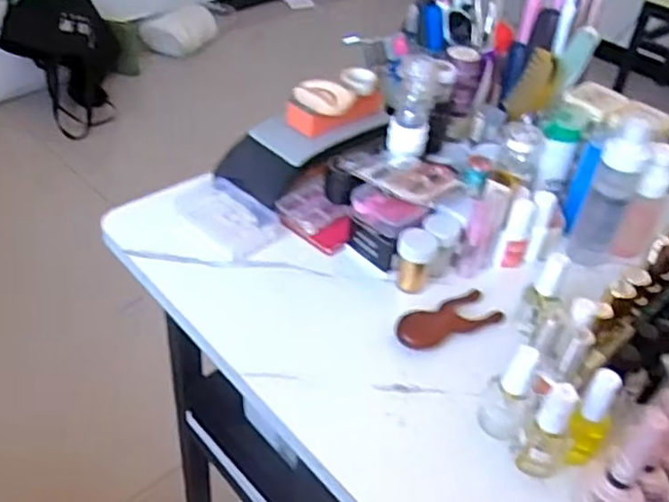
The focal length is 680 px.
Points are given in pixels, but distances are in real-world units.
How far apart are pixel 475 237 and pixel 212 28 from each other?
2187mm

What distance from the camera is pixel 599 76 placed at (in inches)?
99.57

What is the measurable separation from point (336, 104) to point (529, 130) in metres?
0.177

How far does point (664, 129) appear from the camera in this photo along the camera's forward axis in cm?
60.8

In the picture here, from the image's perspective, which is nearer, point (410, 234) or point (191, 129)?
point (410, 234)

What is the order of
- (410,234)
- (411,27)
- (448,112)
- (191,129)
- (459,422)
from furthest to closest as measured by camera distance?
(191,129)
(411,27)
(448,112)
(410,234)
(459,422)

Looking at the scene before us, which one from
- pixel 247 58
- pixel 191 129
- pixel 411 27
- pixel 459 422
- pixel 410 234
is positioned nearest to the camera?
pixel 459 422

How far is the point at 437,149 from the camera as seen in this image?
660 mm

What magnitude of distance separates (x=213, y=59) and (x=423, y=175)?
2.091 metres

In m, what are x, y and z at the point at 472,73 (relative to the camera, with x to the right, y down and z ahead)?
(0.129, -0.166, 0.642)

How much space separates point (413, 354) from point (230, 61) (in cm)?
219.7

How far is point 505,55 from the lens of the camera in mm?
662

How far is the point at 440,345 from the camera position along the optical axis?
0.529 m

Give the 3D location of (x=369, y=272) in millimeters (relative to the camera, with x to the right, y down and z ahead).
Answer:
(30, 19, 600)

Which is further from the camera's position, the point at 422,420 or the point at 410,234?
the point at 410,234

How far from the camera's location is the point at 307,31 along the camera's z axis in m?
2.781

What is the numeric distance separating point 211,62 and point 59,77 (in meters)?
0.604

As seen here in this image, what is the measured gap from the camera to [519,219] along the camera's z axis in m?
0.585

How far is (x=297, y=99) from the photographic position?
632 millimetres

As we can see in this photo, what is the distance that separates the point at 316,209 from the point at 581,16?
0.997ft

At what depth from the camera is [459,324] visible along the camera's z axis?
0.542 metres

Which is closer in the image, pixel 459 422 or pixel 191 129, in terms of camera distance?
pixel 459 422

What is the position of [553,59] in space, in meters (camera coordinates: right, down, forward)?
(0.197, -0.172, 0.623)
